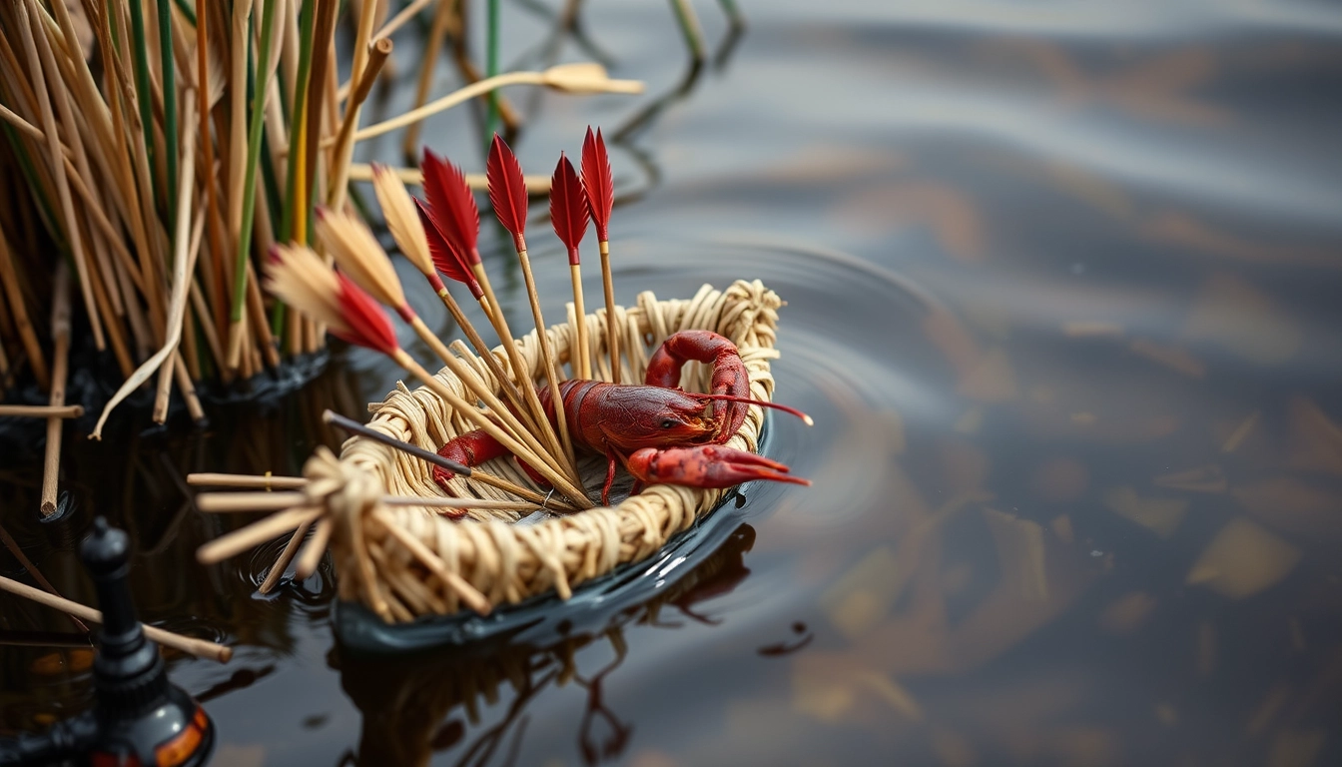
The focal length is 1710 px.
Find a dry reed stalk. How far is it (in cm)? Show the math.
Location: (176, 288)
Endpoints: (101, 438), (190, 92)
Size in pixels = √((190 - 101)² + (438 - 92)²) = 357 px
True size ≈ 15.6 cm
Depth = focal length · true size / size in pixels = 1710 · 15.6 / 357 = 74.7 cm
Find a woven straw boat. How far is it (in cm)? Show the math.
Location: (488, 539)
Endpoints: (339, 575), (771, 342)
Size in pixels = √((771 - 339)² + (575 - 342)²) = 491 px
True size ≈ 17.6 cm
Depth = focal length · true size / size in pixels = 1710 · 17.6 / 491 = 61.3 cm
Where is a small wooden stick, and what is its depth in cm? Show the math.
Location: (304, 498)
Endpoints: (196, 501), (539, 506)
Size in pixels = √((539 - 196)² + (506 - 501)²) = 343 px
True size ≈ 11.2 cm
Depth = focal length · true size / size in pixels = 1710 · 11.2 / 343 = 55.8 cm
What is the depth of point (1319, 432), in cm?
75.8
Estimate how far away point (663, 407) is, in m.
0.68
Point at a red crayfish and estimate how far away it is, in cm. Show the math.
Location: (656, 422)
Endpoints: (439, 448), (804, 413)
Size in pixels = √((804 - 439)² + (448 - 413)²) = 367 px
True size ≈ 14.6 cm
Depth = focal length · true size / size in pixels = 1710 · 14.6 / 367 = 68.0 cm
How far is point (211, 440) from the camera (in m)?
0.79
